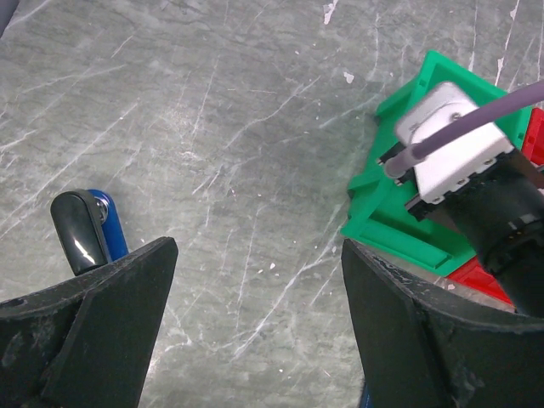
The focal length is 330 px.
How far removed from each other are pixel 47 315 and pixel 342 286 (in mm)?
310

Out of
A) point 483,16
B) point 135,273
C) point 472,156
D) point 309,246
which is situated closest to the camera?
point 135,273

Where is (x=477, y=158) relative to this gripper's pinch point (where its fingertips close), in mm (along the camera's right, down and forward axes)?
(115, -46, 37)

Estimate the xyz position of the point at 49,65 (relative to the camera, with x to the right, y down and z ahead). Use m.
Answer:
(-0.208, -0.132, 0.309)

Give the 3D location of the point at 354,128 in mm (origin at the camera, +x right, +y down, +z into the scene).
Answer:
(92, -85, 364)

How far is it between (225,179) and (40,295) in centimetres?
25.4

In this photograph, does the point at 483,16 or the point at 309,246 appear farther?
the point at 483,16

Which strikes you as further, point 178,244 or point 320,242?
point 320,242

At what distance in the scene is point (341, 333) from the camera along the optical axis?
340 mm

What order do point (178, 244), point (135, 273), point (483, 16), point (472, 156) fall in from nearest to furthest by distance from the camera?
point (135, 273)
point (472, 156)
point (178, 244)
point (483, 16)

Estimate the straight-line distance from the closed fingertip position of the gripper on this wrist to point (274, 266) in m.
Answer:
0.188

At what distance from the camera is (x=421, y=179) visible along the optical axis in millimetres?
200

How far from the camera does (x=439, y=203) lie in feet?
0.781

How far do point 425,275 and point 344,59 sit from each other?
256mm

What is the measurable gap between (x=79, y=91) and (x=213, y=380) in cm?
30.2

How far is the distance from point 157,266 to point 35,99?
0.915 feet

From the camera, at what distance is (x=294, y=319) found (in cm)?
33.2

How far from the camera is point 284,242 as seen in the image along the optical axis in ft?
1.106

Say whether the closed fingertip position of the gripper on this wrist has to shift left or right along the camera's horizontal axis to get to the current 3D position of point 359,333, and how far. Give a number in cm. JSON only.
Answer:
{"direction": "right", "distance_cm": 3.0}

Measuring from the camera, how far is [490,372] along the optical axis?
5.2cm

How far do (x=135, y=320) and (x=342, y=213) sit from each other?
0.276 m

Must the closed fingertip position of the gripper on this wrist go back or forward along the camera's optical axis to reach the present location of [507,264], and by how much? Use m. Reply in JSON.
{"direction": "forward", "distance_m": 0.053}

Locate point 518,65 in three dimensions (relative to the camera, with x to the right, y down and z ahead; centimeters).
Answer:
(31.2, -17.8, 41.7)

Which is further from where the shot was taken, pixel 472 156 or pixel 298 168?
pixel 298 168

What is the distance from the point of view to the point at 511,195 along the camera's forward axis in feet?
0.668

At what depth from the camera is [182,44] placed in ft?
1.101

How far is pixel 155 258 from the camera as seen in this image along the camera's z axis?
0.122 meters
